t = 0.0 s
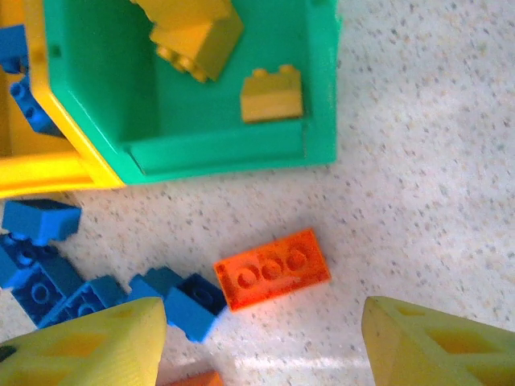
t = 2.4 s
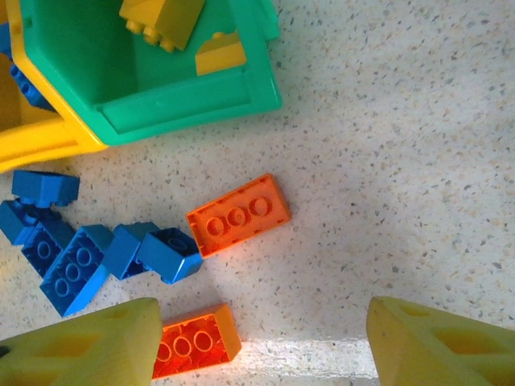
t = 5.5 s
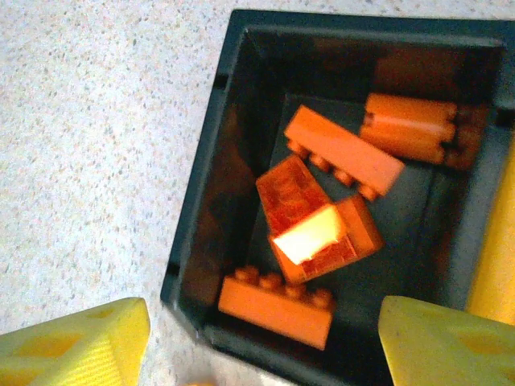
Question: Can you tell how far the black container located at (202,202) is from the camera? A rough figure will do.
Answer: Maybe 14 cm.

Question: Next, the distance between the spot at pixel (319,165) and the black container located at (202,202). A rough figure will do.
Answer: About 7 cm apart.

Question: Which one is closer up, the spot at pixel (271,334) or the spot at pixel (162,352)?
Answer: The spot at pixel (271,334) is the nearer one.

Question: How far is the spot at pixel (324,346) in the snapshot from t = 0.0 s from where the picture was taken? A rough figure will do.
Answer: It's about 19 cm away.

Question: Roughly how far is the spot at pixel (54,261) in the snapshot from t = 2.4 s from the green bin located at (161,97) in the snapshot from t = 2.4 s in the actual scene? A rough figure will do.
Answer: The distance is about 16 cm.

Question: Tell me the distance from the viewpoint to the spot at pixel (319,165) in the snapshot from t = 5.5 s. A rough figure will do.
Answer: 17 cm, roughly.

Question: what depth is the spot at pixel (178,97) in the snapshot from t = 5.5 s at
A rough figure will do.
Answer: Maybe 24 cm.

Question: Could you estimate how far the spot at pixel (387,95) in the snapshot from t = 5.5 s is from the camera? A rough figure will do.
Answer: The depth is 17 cm.

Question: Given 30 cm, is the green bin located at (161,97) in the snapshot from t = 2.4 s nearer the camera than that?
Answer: yes

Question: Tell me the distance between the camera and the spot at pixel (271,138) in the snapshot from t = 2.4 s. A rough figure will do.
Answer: I'd estimate 20 cm.

